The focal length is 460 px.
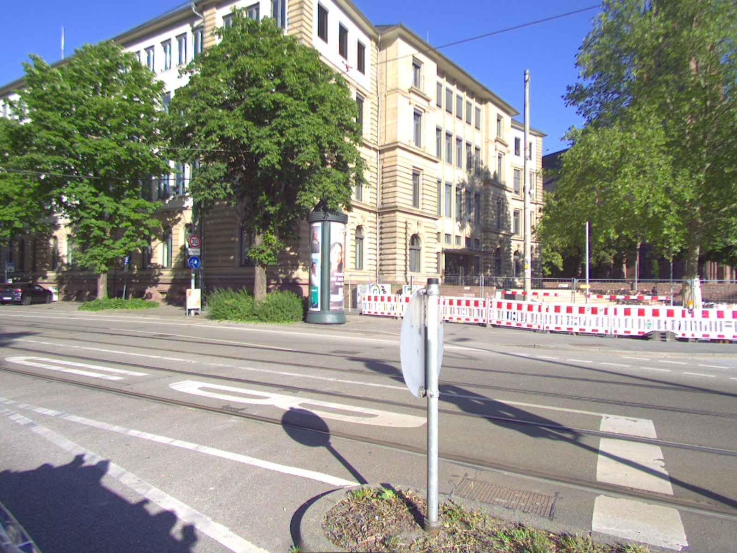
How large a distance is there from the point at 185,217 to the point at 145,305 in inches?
256

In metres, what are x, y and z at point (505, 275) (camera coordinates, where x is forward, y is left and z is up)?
(46.88, -13.75, 0.10)

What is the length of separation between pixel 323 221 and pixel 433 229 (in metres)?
19.7

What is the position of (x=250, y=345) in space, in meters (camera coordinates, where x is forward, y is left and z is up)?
(11.56, 3.00, -1.70)

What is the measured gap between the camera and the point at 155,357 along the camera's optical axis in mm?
9343

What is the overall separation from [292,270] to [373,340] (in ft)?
42.8

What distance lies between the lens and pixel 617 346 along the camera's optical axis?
12337 millimetres

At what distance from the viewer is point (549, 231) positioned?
1168 inches

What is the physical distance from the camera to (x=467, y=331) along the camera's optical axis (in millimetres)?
17179

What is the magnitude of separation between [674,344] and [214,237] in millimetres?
24238

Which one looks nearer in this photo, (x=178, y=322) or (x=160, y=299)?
(x=178, y=322)

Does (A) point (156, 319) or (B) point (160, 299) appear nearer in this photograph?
(A) point (156, 319)

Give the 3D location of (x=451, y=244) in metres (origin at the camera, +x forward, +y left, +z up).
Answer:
(40.12, -7.19, 2.71)

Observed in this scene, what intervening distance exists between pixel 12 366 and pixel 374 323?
43.9 feet

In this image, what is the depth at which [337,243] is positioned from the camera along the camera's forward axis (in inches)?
721

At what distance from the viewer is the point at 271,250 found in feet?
63.7

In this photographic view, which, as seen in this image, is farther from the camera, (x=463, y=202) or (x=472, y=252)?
(x=463, y=202)

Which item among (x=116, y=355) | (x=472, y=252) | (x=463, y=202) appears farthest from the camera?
(x=463, y=202)

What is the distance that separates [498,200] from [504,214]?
5.64ft

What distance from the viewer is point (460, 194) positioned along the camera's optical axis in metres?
41.5

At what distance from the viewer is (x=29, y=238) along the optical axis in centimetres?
4008

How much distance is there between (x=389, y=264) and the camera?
108 ft

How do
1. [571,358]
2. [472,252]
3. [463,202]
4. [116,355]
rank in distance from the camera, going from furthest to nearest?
[463,202] → [472,252] → [571,358] → [116,355]
